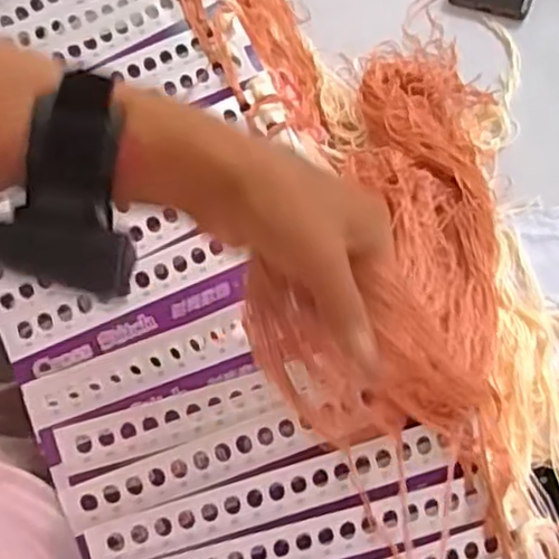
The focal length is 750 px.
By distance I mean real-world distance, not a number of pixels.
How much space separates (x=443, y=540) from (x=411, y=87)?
0.362 m

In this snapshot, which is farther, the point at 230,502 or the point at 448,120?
the point at 448,120

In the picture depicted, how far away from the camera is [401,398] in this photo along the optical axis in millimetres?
450

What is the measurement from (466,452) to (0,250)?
11.68 inches

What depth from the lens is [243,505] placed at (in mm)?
467

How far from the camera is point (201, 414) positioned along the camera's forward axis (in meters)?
0.490

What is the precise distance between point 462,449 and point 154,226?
258mm

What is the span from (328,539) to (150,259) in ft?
0.703

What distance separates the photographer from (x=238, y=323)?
0.512 m

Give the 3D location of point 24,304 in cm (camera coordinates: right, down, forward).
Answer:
(-17.0, 1.5, 53.4)

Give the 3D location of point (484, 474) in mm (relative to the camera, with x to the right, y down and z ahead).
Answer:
(129, 121, 474)

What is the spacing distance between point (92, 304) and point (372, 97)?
0.936 feet

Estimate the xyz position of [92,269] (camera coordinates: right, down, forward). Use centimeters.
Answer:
(-8.2, -0.5, 34.7)

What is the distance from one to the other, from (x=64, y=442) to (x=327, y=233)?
238 millimetres

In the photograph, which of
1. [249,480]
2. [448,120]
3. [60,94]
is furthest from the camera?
[448,120]

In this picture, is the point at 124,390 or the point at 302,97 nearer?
the point at 124,390

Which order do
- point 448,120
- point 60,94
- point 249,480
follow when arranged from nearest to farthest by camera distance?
point 60,94 < point 249,480 < point 448,120

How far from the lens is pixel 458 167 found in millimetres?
596

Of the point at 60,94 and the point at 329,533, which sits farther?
the point at 329,533

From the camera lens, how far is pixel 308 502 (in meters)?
0.471

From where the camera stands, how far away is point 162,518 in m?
0.465

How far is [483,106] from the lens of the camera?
0.632m

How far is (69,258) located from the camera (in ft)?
1.132
